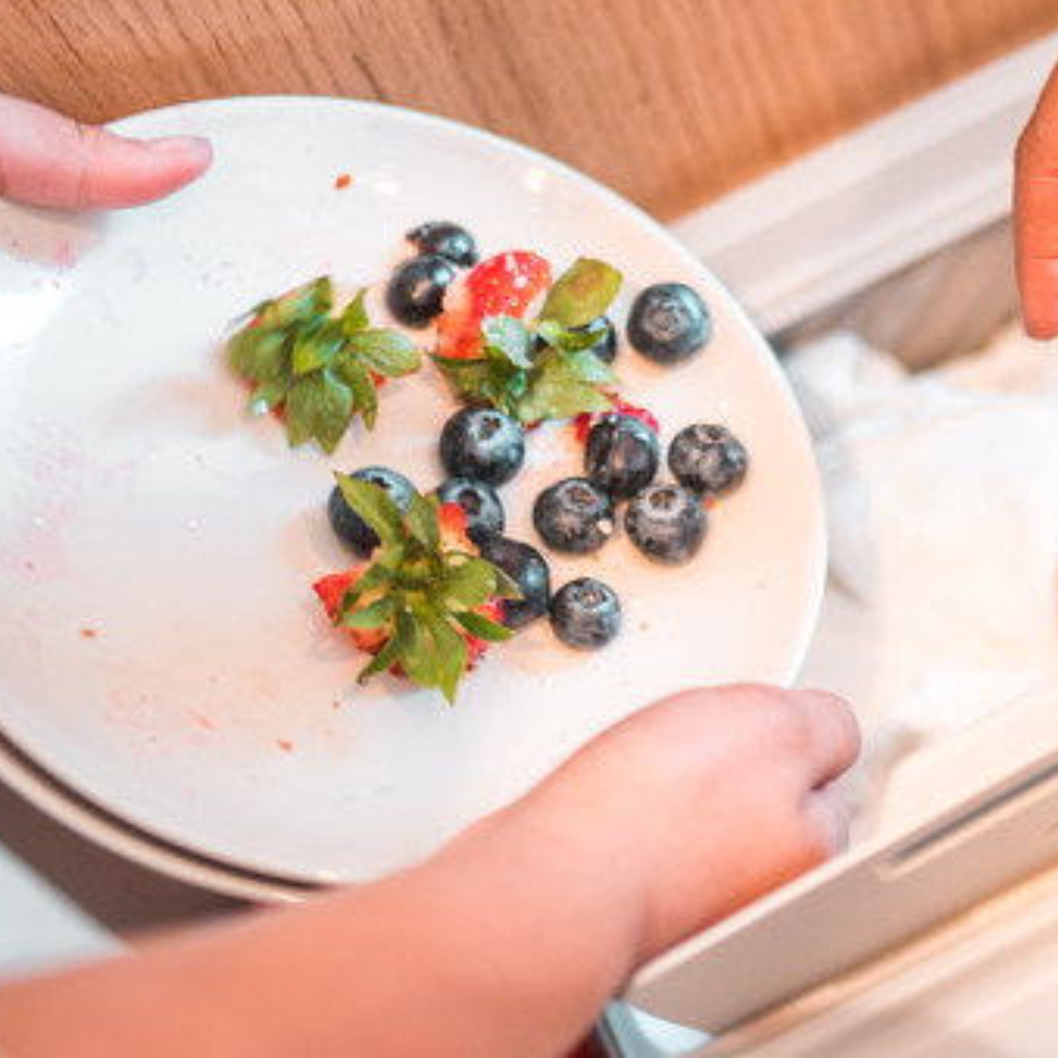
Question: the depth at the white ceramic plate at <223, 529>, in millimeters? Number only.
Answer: 556

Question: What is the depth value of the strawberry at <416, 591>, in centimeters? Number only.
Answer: 53

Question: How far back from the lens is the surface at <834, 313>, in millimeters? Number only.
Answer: 679

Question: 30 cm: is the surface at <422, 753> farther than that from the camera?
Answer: Yes

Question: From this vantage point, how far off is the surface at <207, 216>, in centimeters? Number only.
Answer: 58

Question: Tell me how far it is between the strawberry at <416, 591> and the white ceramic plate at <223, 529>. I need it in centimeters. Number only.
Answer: 5

